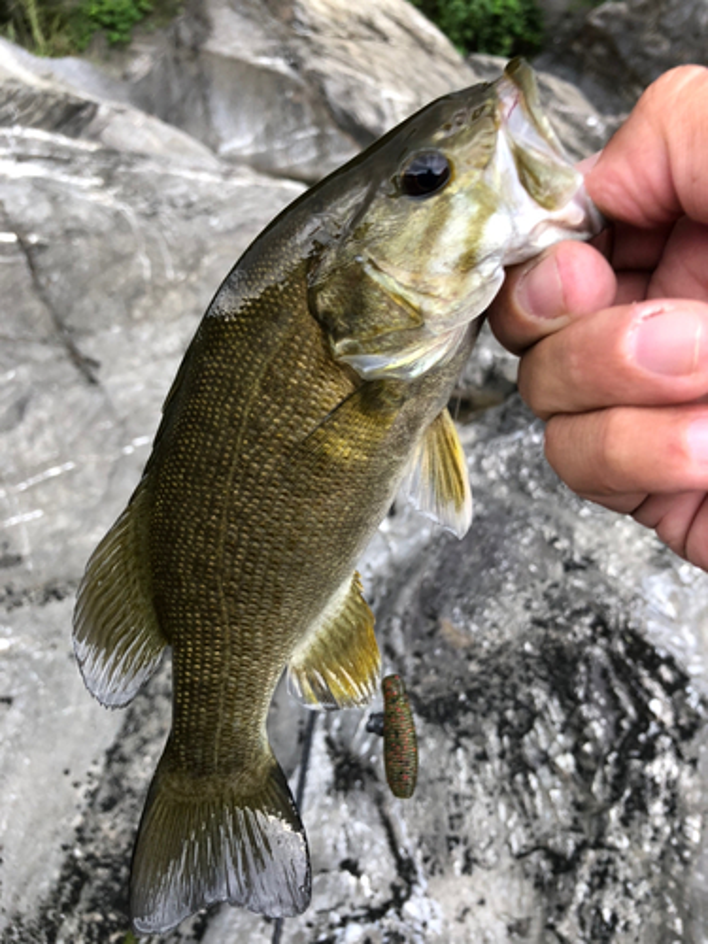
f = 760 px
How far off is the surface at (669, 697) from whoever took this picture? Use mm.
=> It's 235 mm away.
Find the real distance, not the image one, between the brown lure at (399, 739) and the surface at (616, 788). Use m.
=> Around 0.074 m.
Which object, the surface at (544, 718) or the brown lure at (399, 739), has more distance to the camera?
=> Probably the surface at (544, 718).
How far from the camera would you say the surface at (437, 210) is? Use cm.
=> Estimated at 14.1 cm.
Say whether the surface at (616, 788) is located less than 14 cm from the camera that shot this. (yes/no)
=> no
